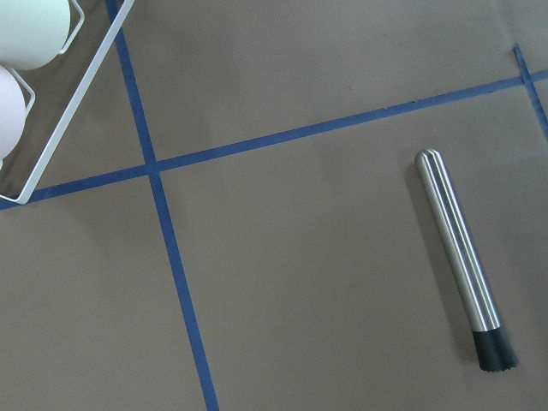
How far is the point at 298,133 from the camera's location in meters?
0.385

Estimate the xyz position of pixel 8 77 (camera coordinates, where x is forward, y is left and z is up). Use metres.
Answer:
(0.261, 0.176, 0.086)

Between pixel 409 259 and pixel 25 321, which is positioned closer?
pixel 25 321

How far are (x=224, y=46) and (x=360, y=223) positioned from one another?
0.216 metres

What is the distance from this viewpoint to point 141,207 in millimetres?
355

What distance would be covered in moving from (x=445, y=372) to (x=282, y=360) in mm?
152

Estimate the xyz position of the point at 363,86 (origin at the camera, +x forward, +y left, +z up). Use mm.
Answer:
(401, -90, 122)

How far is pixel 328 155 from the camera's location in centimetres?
38.5

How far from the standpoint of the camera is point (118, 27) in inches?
14.80

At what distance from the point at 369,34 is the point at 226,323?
0.319 m

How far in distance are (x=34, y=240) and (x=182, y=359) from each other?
0.162 m

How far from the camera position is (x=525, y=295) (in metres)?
0.388

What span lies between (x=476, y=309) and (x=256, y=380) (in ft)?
0.686

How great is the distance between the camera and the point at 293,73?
39.4cm

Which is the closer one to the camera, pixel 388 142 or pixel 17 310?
pixel 17 310

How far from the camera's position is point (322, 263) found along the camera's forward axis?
14.48 inches

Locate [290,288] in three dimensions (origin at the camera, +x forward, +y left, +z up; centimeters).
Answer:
(36.1, -1.5, -7.4)

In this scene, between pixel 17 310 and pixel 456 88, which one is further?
pixel 456 88

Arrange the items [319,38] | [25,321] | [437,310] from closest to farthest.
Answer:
[25,321] < [437,310] < [319,38]

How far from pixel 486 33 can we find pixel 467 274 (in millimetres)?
262

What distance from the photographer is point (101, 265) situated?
1.127 feet

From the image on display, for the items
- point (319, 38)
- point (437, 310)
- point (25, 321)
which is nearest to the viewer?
point (25, 321)

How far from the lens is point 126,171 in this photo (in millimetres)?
359
